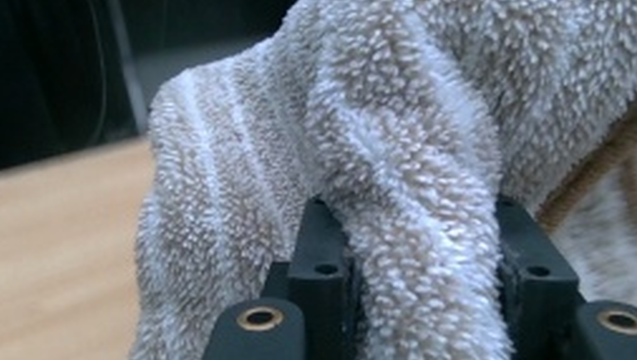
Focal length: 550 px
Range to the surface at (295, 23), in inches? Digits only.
4.9

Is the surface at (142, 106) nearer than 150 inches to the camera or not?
Yes.

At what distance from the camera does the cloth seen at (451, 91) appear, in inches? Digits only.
3.7

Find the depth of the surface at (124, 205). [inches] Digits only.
14.8

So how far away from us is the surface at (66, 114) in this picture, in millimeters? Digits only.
1566

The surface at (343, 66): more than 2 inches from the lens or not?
Yes.

